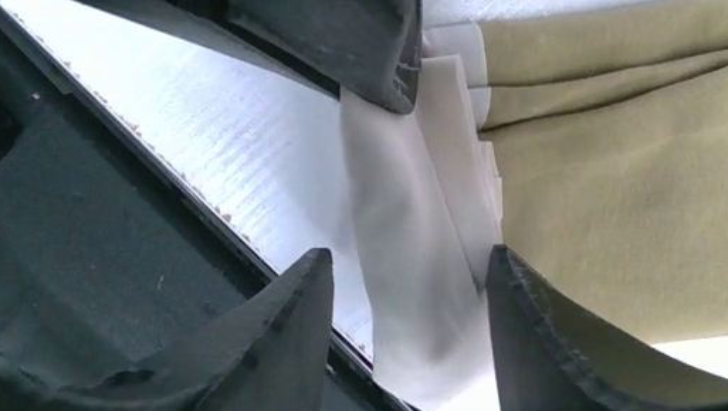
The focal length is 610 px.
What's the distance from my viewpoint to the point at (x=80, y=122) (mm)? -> 161 mm.
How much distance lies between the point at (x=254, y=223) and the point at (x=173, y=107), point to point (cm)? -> 3.5 cm.
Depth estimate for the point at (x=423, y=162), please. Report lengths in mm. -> 144 mm.
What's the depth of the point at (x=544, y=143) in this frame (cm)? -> 15.0 cm.
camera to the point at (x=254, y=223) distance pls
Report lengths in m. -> 0.163 m.
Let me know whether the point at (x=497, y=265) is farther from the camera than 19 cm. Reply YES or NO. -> NO.
